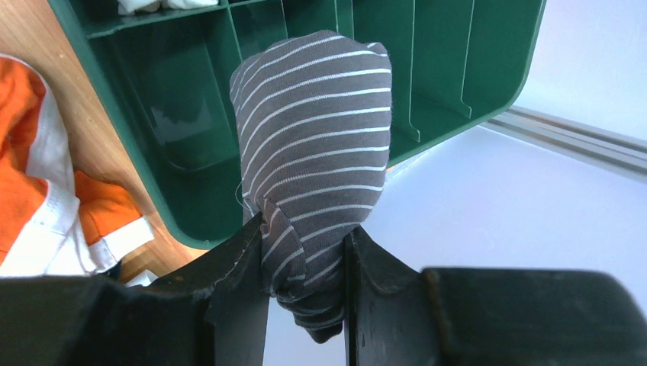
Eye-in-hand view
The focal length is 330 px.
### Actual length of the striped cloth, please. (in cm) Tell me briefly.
Looks like 10.9 cm.

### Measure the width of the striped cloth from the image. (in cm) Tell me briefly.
About 5.3 cm.

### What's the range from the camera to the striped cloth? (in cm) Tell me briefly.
Close to 11.0 cm.

